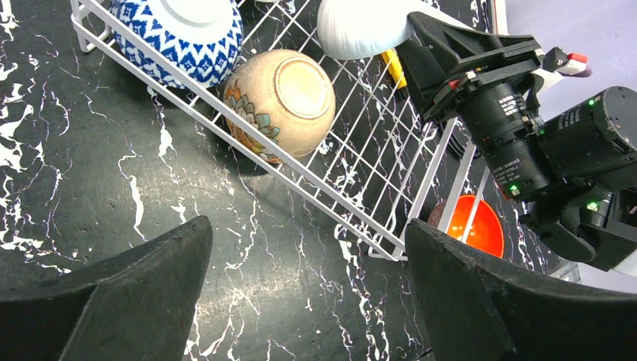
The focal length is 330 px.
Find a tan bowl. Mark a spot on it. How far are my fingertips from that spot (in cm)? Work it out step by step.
Where the fingertips would meet: pixel (307, 222), depth ≈ 14.9 cm
Tan bowl: pixel (279, 95), depth ≈ 28.2 cm
Forward = object depth - fingertip depth = 28.2 - 14.9 = 13.3 cm
Right of the fingertips ≈ -2.6 cm
Down from the fingertips ≈ -9.4 cm
Straight-line distance = √(forward² + right² + down²) = √(13.3² + (-2.6)² + (-9.4)²) = 16.5 cm
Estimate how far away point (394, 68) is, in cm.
49.5
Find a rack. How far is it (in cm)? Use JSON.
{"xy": [363, 177], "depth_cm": 45.4}
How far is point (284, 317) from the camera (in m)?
0.37
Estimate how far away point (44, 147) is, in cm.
28.0
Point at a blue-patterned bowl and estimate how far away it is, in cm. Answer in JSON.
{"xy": [191, 28], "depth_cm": 26.1}
